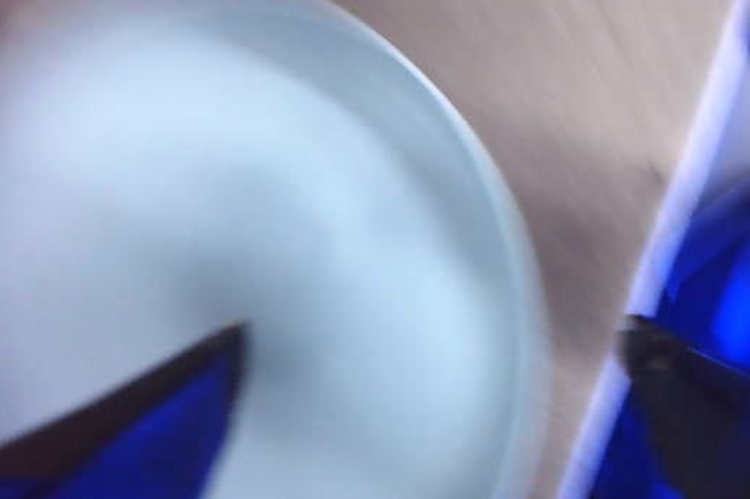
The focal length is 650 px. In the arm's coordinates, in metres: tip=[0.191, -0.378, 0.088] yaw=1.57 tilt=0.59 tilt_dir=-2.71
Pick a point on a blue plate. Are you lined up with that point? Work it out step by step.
Blue plate: pixel (183, 222)
Going straight down, the gripper lands at: (496, 333)
Error right in the image ≈ -0.102 m
Error up in the image ≈ 0.037 m
Image right, in the arm's axes = (cos(yaw), sin(yaw)) = (cos(1.57), sin(1.57)) = (0.001, 1.000)
Image up, in the arm's axes = (-sin(yaw), cos(yaw)) = (-1.000, 0.001)
Move = error right × image right + error up × image up = -0.102 × (0.001, 1.000) + 0.037 × (-1.000, 0.001) = (-0.037, -0.102) m
New position = tip + move = (0.191, -0.378) + (-0.037, -0.102) = (0.154, -0.480) m
Distance to move = √((-0.037)² + (-0.102)²) = 0.109 m
Lined up (within 0.02 m)? 0.109 ≥ 0.02, so no
